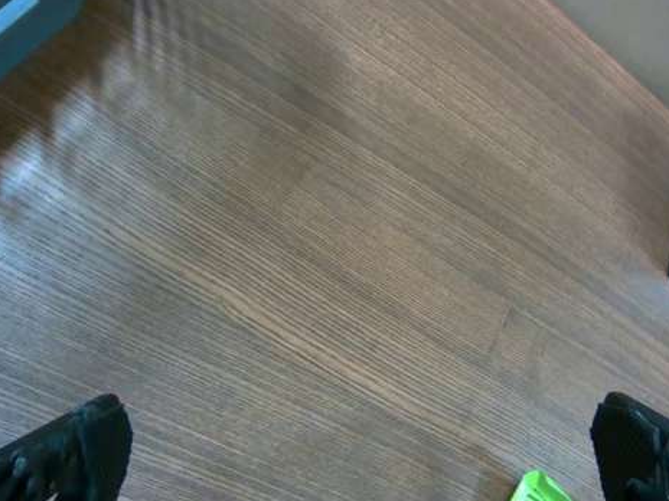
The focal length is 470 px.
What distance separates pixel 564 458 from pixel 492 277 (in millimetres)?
128

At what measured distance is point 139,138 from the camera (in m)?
0.255

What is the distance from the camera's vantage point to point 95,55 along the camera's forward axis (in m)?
0.259

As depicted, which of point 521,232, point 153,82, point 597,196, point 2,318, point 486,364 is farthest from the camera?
point 597,196

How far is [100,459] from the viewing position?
0.088 meters

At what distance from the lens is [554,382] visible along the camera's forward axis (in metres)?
0.309

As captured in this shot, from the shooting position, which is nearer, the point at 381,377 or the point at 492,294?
the point at 381,377

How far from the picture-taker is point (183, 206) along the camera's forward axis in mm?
254

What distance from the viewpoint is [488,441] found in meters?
0.281

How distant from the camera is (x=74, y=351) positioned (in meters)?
0.221

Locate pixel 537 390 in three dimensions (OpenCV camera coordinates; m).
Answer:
(0.135, 0.094, 0.302)

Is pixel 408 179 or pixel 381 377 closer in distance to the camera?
pixel 381 377

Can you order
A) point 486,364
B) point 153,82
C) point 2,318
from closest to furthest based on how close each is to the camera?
point 2,318 < point 153,82 < point 486,364

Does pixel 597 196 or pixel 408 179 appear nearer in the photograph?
pixel 408 179

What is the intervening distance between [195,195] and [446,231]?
0.159 metres

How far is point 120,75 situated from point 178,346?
0.150m

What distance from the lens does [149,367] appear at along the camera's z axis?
0.754 ft

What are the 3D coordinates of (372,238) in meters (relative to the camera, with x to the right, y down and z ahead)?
(0.024, -0.008, 0.289)

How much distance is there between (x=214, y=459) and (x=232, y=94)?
0.201m

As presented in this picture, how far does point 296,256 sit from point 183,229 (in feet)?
0.203

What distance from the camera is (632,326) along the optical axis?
0.347 meters

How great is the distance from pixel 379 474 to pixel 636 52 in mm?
429

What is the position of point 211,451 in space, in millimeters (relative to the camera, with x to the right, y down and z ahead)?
(-59, 98, 230)
